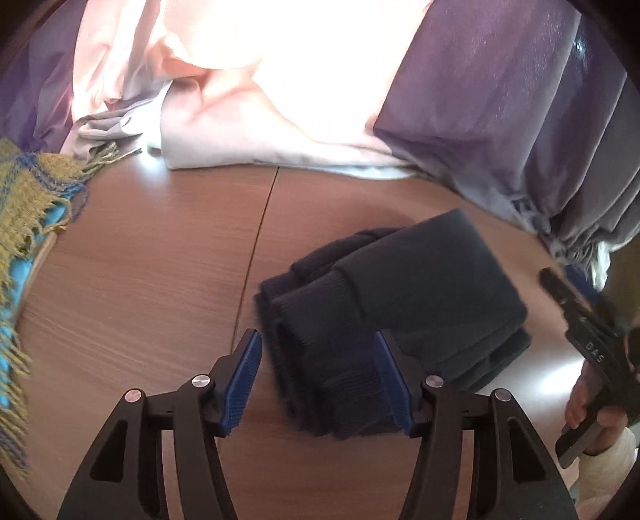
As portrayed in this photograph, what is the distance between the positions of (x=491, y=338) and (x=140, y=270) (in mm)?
340

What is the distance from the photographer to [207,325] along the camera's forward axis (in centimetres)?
18.6

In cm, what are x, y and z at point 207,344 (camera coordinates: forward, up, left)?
(17.8, -6.1, 9.1)

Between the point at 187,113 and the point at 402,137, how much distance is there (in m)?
0.325

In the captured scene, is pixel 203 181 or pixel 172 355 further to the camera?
pixel 203 181

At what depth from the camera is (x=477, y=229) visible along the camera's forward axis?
36.1 cm

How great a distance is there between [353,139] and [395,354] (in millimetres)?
340

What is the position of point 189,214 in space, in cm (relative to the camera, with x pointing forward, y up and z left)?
(24.1, 6.1, 14.5)

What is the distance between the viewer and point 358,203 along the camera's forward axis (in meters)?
0.310

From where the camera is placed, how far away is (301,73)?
0.804 ft

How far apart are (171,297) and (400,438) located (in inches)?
9.33

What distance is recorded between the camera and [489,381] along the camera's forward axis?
0.192 m

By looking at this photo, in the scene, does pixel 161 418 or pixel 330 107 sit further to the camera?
pixel 330 107

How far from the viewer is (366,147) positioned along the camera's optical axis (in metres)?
0.340

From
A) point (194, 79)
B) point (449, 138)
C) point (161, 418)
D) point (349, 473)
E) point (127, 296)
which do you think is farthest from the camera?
point (449, 138)

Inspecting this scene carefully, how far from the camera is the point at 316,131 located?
0.321m

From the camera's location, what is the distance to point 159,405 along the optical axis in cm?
6.1

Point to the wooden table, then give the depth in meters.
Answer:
(140, 260), 0.198 meters

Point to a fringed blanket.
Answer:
(28, 208)

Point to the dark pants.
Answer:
(400, 303)
